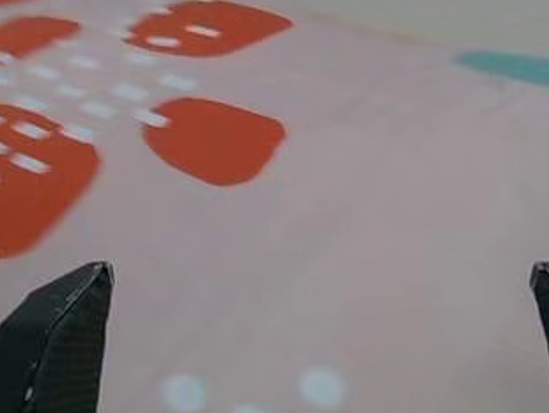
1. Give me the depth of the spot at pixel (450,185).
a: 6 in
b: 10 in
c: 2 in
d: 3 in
b: 10 in
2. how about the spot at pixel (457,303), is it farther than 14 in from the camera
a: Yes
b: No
b: No
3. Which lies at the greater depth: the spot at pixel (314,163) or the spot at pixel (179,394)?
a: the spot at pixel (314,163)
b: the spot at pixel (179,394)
a: the spot at pixel (314,163)
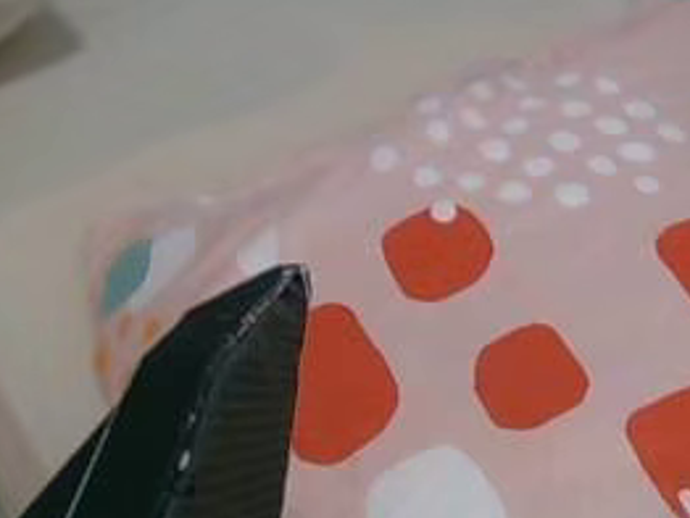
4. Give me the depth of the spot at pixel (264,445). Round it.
4 in.
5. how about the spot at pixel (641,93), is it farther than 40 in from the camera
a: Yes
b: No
b: No
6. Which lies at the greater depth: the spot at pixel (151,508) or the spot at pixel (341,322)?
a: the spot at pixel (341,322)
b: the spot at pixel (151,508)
a: the spot at pixel (341,322)
